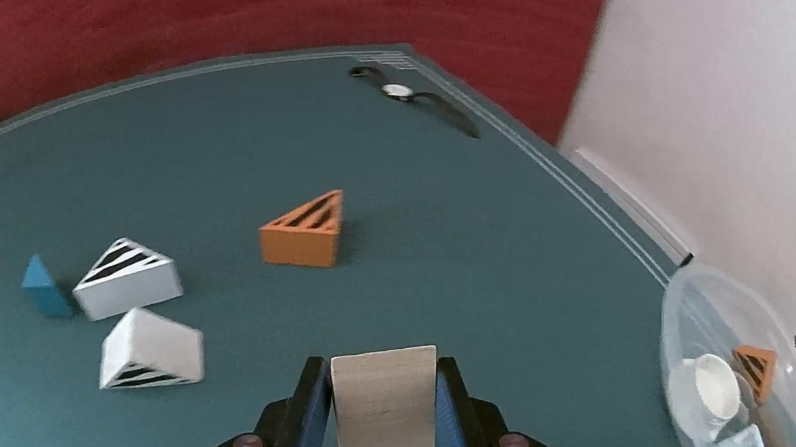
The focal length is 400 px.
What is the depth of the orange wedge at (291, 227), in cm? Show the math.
Physical span ≈ 4.4 cm
Opposite edges: (262, 226), (341, 229)
Span in the image = √((341 - 262)² + (229 - 226)²) = 79 px
Distance = focal length · physical span / span in the image = 400 · 4.4 / 79 = 22.3 cm
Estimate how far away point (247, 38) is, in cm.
44.1
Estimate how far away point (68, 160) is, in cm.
26.9
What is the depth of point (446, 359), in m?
0.12
